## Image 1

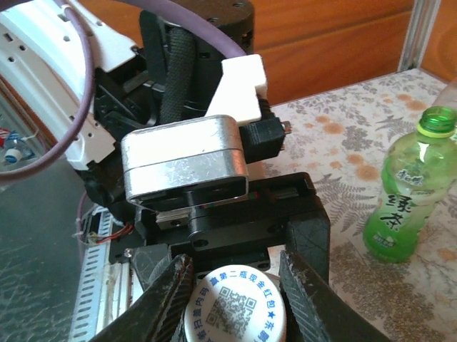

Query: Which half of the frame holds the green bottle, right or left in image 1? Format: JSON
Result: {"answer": "right"}
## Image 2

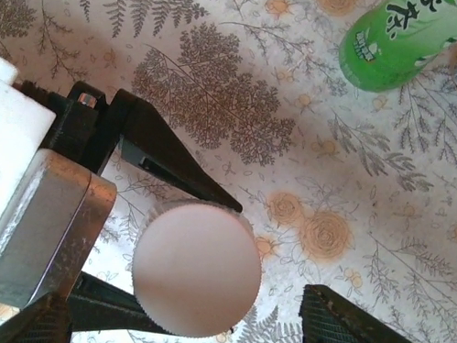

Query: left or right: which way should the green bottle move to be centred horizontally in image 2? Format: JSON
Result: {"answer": "left"}
